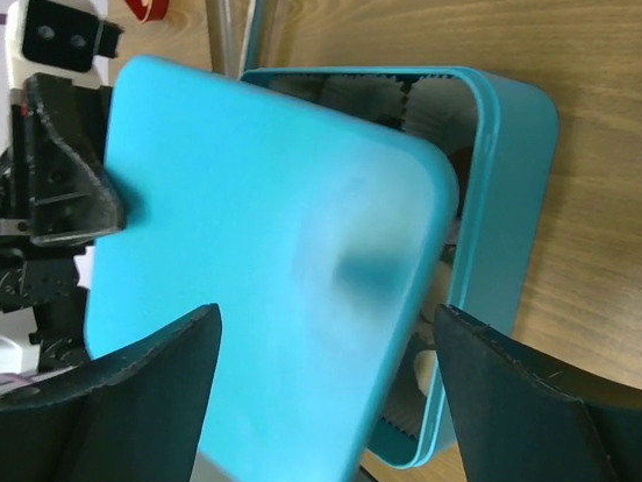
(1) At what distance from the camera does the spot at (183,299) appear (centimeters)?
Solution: That's 22.0 cm.
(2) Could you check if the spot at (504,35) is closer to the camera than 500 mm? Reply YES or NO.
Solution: YES
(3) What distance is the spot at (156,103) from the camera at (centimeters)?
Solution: 21.5 cm, roughly.
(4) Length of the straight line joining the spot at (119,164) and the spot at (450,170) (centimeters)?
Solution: Around 16.8 cm, point to point.
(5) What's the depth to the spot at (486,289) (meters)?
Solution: About 0.194 m from the camera.
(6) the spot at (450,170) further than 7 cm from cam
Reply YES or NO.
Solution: YES
